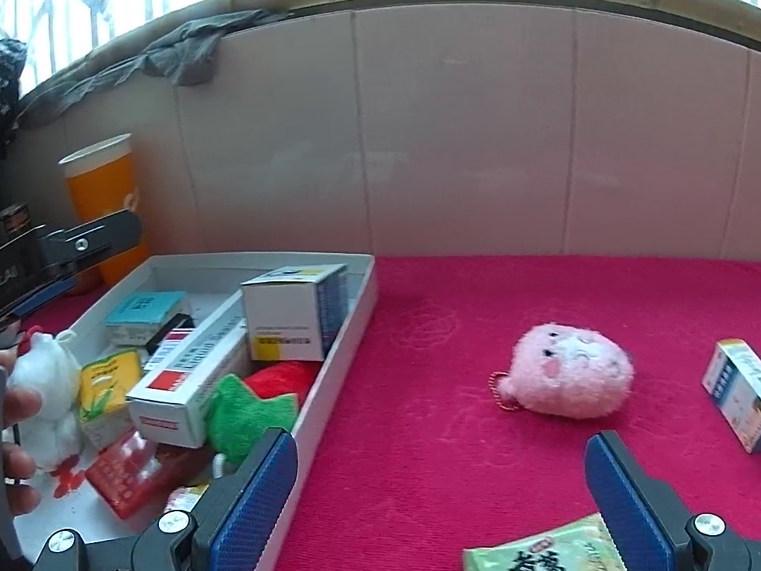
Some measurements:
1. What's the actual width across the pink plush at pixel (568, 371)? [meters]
Best guess: 0.069 meters.
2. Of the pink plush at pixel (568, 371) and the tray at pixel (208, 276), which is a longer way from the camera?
The tray.
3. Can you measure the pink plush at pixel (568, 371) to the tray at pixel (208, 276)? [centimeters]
~33.3 centimeters
